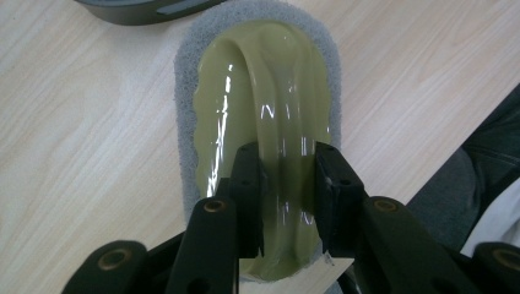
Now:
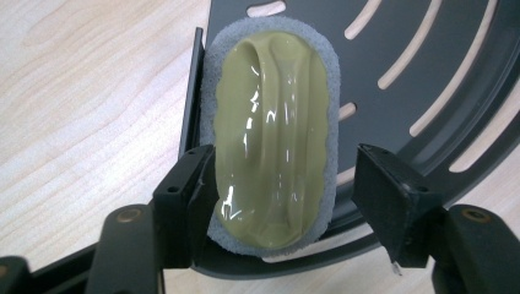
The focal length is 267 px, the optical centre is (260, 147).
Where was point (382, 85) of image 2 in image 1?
out of view
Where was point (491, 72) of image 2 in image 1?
out of view
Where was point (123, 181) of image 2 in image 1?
out of view
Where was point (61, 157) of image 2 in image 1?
out of view
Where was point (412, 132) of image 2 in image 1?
out of view
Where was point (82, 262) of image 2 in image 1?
on the gripper
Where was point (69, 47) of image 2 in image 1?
out of view
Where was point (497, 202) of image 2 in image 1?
out of view
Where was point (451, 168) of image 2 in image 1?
out of view
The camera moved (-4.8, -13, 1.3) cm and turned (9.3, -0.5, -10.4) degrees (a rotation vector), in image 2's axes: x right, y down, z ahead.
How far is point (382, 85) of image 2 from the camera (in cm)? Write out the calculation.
Same point in image 1: out of view, so can't triangulate
Estimated depth ~ 18.2 cm
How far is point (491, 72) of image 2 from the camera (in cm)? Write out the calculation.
Same point in image 1: out of view, so can't triangulate
Estimated depth ~ 18.9 cm
